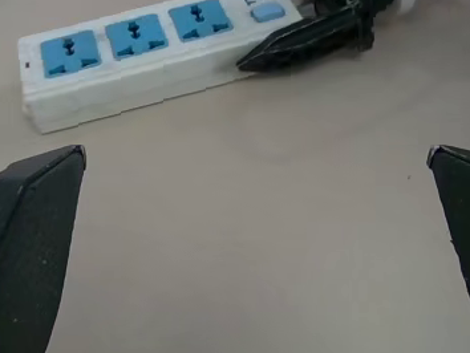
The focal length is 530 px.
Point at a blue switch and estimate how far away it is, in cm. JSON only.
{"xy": [268, 11], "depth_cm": 31.9}
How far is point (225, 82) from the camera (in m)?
0.326
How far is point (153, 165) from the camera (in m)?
0.289
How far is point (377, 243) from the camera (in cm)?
25.0
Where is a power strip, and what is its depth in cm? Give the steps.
Pixel: (97, 69)
Opposite edges: (22, 88), (300, 18)
Apparent size = √((300 − 22)² + (88 − 18)²) = 287 px
True size ≈ 16.8 cm
Distance from the camera = focal length × true size ÷ apparent size = 530 × 16.8 ÷ 287 = 31.0 cm
